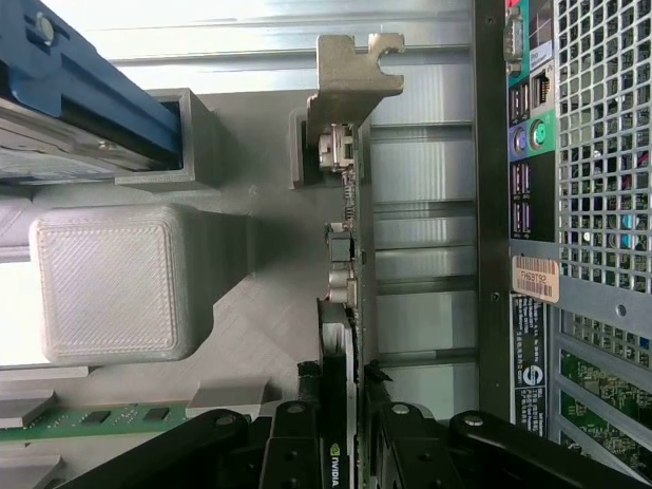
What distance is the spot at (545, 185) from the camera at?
173 mm.
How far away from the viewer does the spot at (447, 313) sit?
223 mm.
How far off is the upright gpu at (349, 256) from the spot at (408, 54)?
129 mm.
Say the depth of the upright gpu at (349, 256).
144 mm.
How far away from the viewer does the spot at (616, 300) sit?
135 mm.
